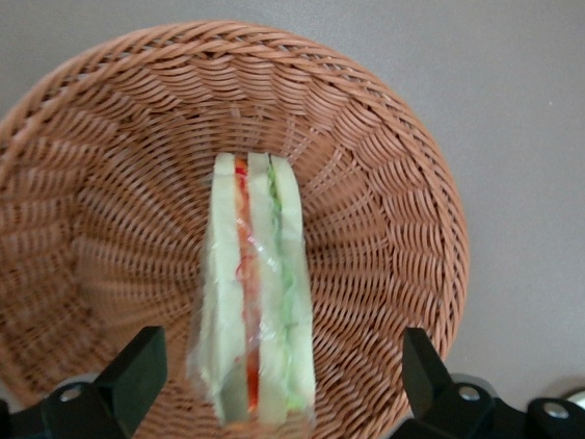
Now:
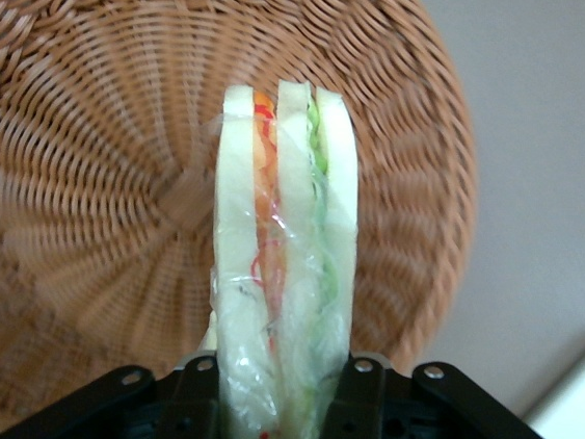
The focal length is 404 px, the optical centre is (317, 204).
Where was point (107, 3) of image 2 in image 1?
[176, 110]
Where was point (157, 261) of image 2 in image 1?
hidden
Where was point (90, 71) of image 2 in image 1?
[159, 161]
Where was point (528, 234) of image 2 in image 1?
[511, 297]
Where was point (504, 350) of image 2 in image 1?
hidden
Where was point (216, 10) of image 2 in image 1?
[263, 116]
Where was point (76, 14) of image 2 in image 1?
[151, 118]
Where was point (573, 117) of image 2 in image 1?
[554, 202]
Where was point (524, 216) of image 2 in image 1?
[509, 282]
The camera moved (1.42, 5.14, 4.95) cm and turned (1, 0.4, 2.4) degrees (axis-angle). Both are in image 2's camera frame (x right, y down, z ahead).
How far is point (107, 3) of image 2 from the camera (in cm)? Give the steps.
Match in image 1: (176, 110)
Lens distortion: small
With the camera's turn undone = (176, 110) rotated by (-1, -0.4, -2.4) degrees = (170, 123)
Shift in y = 123 - 3 = 120 px
Pixels from centre = 123 - 204 = -81 px
Depth = (focal length * move down - pixels from centre * move ahead) / shift = (404 * 5.14 - (-81) * 4.95) / 120 = (2076.56 - (-400.95)) / 120 = 2477.51 / 120 = 20.6 cm
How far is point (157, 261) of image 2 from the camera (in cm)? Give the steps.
Match in image 1: hidden, so can't triangulate
Depth ≈ 23.4 cm
